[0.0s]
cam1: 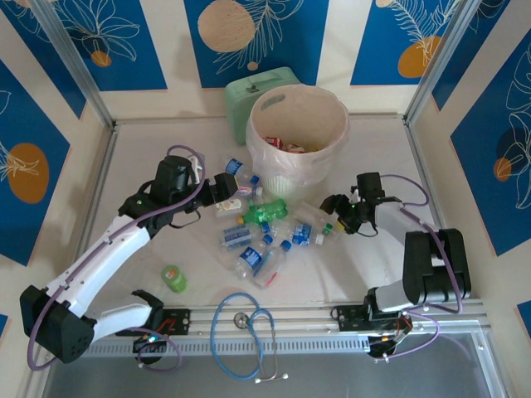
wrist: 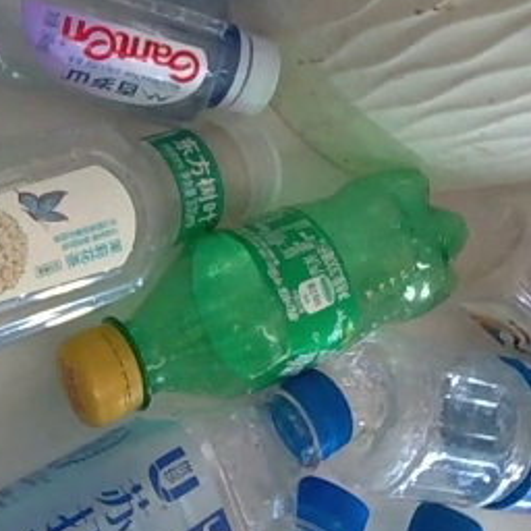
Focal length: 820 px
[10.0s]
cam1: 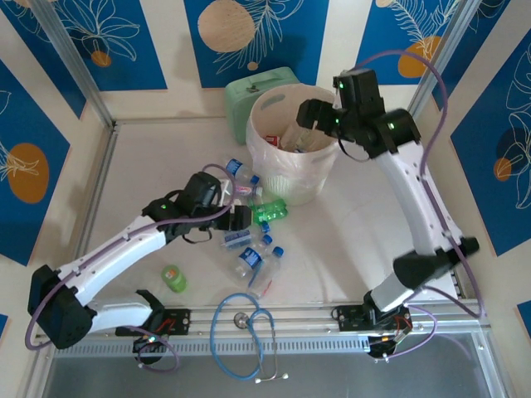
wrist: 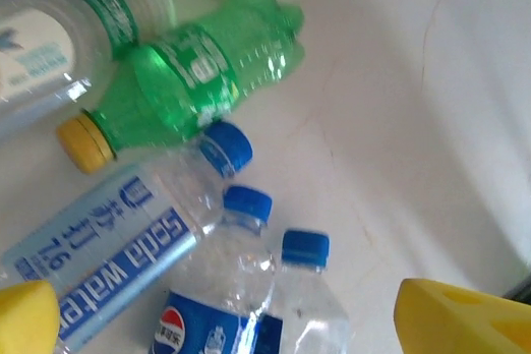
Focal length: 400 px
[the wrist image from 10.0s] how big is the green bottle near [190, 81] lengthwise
15.9 cm

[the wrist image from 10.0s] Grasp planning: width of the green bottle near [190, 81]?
5.2 cm

